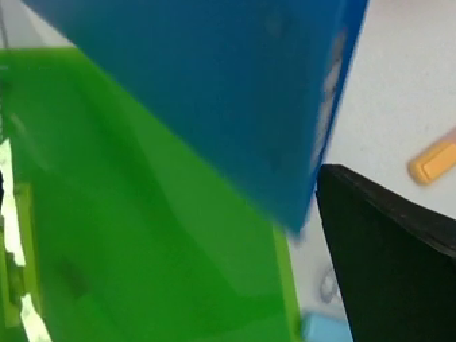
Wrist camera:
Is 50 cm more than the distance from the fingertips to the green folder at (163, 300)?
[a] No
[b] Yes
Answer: [b] Yes
